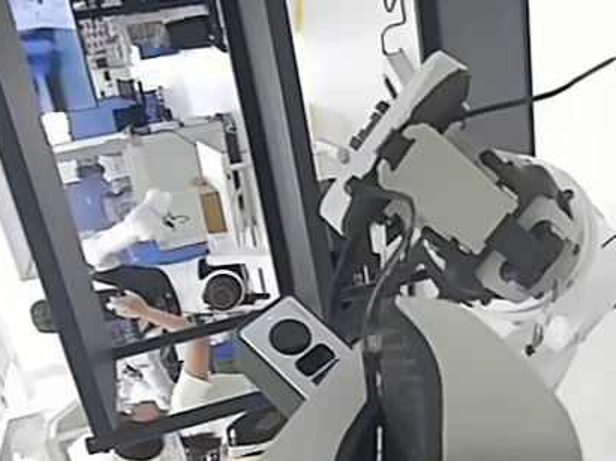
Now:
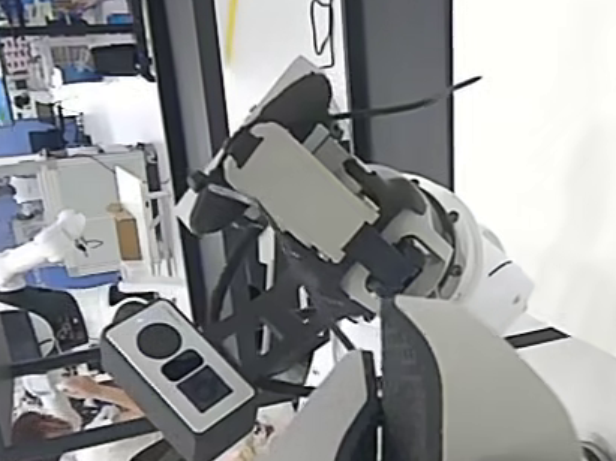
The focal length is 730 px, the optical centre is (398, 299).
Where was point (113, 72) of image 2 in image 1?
[188, 45]
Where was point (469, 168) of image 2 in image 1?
[551, 138]
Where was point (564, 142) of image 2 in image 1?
out of view
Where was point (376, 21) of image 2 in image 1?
out of view
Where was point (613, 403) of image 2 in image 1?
out of view
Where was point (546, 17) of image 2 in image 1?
out of view
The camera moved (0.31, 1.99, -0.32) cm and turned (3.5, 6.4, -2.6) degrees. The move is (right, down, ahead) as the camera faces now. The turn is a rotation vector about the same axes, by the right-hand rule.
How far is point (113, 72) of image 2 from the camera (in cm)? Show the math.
Match in image 1: (188, 45)
Lens distortion: small
With the camera's turn undone = (188, 45) rotated by (-3.5, -6.4, 2.6) degrees = (113, 74)
Parallax in y = 74 - 72 = 2 px, too small to triangulate
Estimated depth: about 390.6 cm
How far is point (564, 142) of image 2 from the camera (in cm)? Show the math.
Match in image 1: out of view, so can't triangulate
Estimated depth: about 52.0 cm
